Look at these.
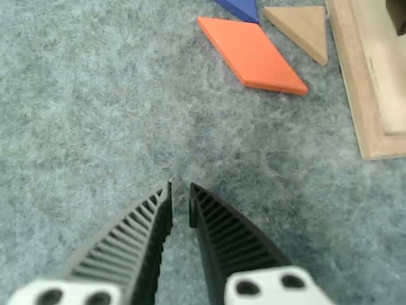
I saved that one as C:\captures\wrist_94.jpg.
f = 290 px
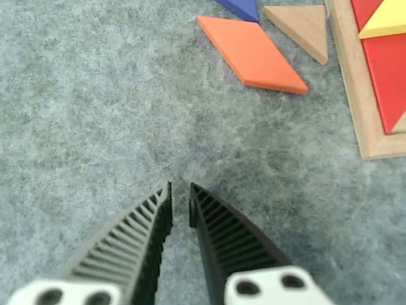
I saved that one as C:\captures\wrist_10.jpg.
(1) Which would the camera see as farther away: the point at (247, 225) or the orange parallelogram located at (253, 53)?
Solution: The orange parallelogram located at (253, 53)
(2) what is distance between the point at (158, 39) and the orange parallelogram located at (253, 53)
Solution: 2.2 in
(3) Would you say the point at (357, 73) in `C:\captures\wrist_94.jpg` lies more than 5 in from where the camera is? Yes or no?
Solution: Yes
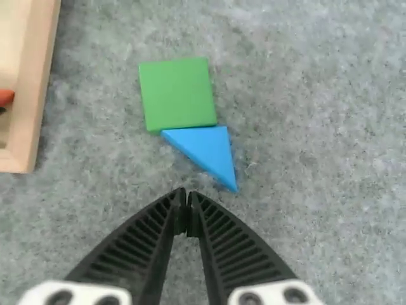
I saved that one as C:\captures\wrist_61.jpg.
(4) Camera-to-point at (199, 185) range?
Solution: 5.9 in
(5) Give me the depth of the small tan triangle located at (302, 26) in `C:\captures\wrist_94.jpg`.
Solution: 6.3 in
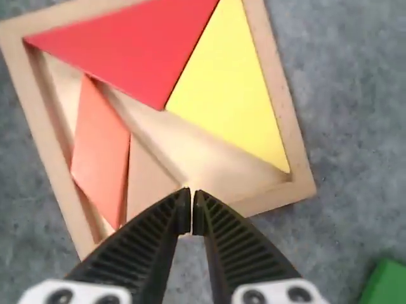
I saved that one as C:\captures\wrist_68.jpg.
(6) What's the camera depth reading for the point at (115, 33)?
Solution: 5.3 in
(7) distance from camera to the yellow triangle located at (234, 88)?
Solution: 5.4 in
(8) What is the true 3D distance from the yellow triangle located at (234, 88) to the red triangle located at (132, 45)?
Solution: 2.0 in
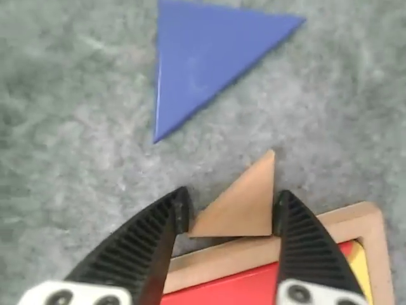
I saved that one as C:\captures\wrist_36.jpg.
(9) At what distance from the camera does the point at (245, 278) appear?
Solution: 4.6 in
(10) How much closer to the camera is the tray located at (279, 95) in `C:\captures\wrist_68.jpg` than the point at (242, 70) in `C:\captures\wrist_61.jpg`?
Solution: 1.0 in
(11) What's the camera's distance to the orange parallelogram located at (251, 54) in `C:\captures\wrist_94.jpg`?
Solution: 6.1 in
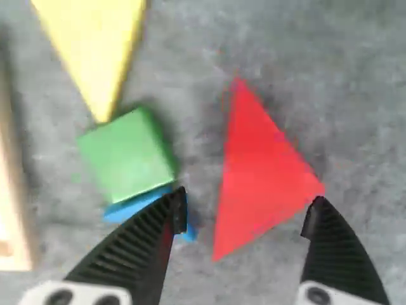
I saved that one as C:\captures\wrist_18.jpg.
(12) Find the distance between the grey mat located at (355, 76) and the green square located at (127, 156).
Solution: 4.2 in
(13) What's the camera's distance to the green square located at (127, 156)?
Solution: 5.1 in
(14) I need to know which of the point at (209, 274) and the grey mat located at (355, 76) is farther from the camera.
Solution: The point at (209, 274)
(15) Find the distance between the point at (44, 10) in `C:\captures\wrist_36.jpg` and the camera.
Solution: 3.7 in
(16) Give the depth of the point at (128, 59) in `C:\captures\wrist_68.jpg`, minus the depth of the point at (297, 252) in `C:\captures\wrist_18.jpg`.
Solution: -1.0 in
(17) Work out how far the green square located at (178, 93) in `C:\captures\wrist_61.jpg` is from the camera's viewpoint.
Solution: 5.7 in
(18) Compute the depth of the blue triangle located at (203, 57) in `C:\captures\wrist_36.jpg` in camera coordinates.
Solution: 3.7 in
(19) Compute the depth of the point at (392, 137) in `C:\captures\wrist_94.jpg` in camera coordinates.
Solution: 5.5 in
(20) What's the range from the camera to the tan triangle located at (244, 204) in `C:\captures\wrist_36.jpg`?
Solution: 4.4 in
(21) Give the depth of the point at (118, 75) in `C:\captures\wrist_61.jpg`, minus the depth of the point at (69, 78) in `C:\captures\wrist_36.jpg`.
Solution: 2.0 in
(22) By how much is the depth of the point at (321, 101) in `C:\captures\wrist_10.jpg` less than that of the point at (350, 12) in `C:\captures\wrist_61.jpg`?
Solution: 1.9 in
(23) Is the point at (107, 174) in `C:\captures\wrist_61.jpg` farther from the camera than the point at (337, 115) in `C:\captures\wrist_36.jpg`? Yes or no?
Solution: Yes
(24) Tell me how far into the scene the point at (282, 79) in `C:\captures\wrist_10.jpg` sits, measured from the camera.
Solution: 5.9 in
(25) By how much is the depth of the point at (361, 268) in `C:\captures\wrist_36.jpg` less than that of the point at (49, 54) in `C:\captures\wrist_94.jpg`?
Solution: 2.0 in
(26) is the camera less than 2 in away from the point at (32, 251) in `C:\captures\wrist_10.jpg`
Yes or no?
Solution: No
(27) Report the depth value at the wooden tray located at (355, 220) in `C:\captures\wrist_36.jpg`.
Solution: 4.4 in
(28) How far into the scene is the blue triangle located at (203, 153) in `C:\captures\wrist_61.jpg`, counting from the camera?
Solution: 5.7 in
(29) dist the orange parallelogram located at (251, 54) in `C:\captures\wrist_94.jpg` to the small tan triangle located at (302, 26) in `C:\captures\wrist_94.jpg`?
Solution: 1.3 in
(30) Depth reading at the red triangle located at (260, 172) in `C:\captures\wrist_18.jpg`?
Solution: 5.4 in
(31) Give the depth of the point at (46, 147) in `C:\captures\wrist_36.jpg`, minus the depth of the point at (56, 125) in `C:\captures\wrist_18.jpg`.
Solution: -1.2 in
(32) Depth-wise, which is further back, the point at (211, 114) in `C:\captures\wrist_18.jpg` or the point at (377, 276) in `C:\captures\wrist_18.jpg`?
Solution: The point at (211, 114) in `C:\captures\wrist_18.jpg`
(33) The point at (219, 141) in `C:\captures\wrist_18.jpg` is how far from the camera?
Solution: 5.4 in
